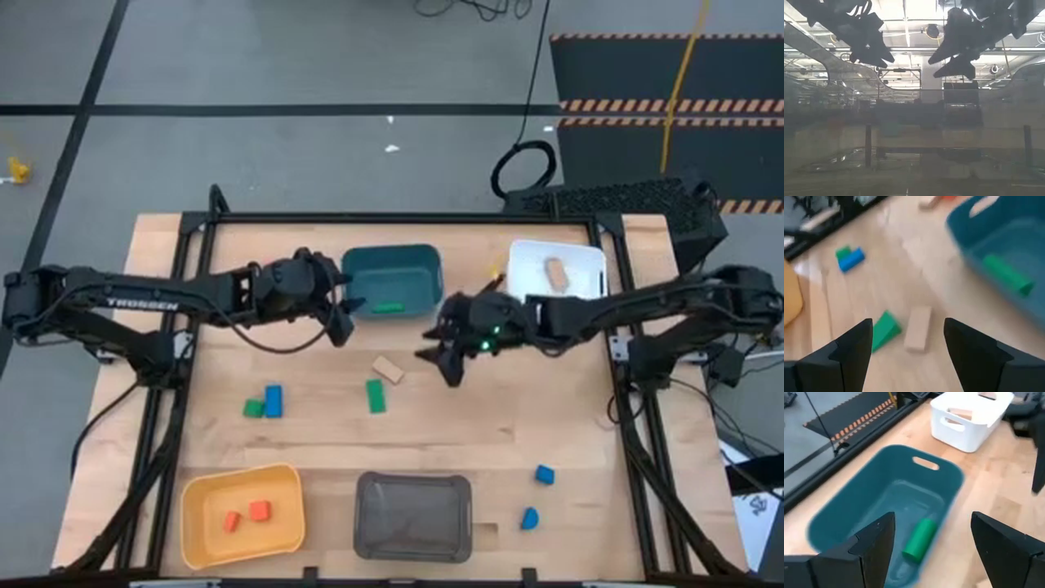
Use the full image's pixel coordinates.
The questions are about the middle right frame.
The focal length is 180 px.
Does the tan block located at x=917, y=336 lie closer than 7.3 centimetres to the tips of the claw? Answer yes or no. No
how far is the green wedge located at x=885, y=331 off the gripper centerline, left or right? For the green wedge located at x=885, y=331: 1.8 centimetres to the left.
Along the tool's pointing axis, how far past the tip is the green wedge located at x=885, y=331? It's 11.7 centimetres.
